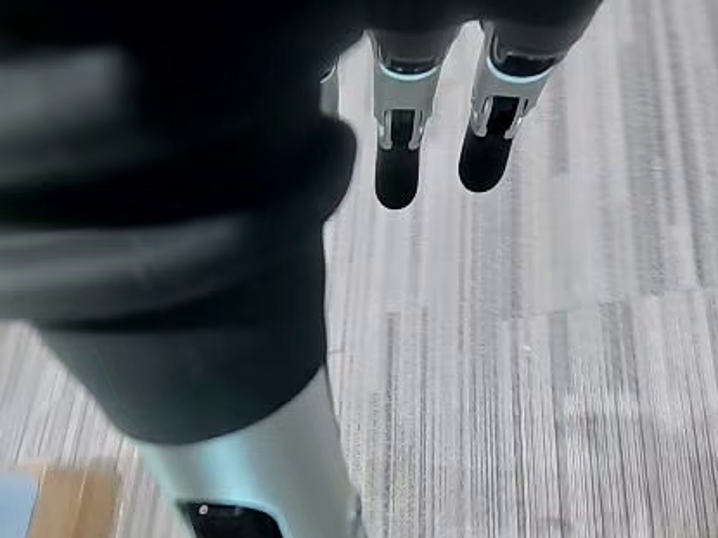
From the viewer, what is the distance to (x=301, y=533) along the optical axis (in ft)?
0.252

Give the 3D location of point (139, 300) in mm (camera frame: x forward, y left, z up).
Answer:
(55, 23, -3)

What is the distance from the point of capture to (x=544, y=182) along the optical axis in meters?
0.659

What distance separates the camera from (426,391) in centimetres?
67.6

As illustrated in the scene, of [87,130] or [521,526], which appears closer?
[87,130]

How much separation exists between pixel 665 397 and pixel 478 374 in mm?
202

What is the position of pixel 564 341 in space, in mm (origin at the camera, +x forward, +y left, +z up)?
(573, -226, -80)

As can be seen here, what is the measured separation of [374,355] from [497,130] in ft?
2.074

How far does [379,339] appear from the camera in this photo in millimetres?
761

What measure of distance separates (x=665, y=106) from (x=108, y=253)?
0.674m

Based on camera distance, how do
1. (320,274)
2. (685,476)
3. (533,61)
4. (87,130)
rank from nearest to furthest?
(87,130)
(320,274)
(533,61)
(685,476)

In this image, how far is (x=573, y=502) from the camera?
0.514 m

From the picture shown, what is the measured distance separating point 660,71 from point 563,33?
636mm

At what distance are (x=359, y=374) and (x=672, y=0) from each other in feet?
2.032

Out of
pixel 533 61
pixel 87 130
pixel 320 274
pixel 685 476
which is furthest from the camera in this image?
pixel 685 476

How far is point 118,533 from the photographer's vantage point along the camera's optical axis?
107.9 centimetres

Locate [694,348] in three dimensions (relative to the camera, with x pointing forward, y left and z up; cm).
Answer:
(49.0, -31.5, -7.5)

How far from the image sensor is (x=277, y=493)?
71mm

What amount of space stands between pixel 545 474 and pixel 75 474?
1083 millimetres

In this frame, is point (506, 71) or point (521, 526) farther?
point (521, 526)

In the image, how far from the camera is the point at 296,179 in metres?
0.057

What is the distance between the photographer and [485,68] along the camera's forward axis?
0.408 ft
